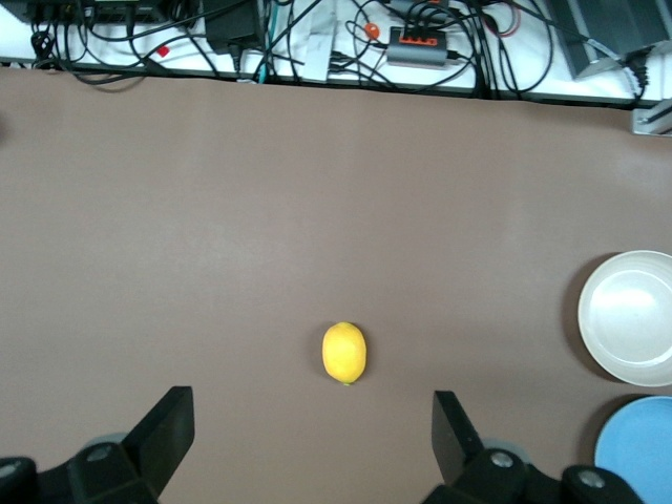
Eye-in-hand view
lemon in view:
true
